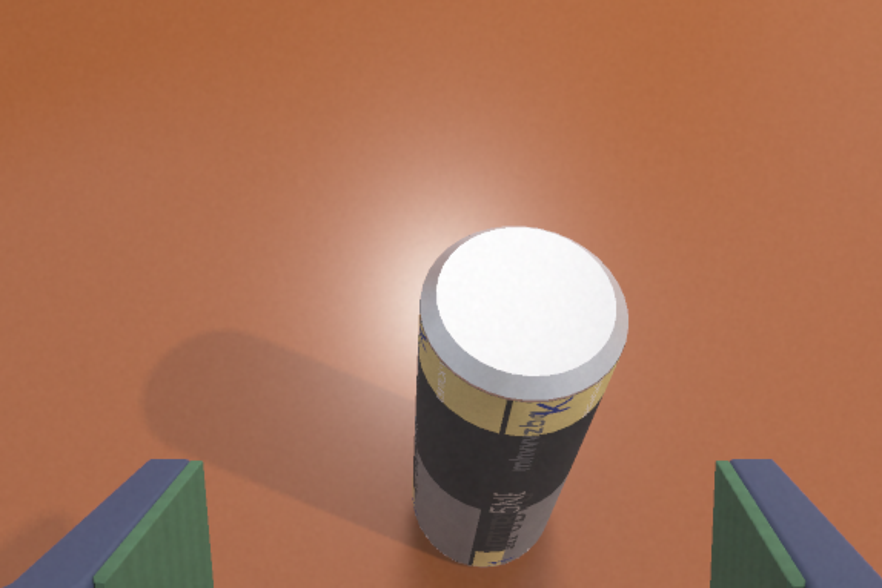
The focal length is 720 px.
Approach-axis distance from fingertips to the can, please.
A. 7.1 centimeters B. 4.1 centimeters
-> A.
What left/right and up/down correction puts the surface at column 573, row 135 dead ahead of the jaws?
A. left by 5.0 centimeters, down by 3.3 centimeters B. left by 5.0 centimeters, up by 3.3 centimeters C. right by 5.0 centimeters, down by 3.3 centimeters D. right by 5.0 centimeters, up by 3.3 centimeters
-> D.
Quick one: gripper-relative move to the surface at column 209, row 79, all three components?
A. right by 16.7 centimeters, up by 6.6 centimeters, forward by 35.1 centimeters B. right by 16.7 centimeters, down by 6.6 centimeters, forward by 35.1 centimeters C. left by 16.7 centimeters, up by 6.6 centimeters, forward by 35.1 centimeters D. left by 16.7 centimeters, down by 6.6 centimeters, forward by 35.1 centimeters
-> C.
